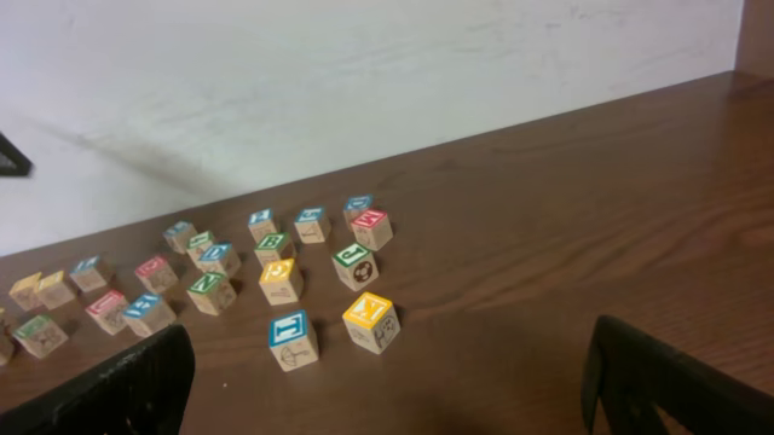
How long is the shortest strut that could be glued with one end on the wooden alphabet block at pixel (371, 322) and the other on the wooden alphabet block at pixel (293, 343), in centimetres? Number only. 2.4
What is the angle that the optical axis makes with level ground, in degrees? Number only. 31
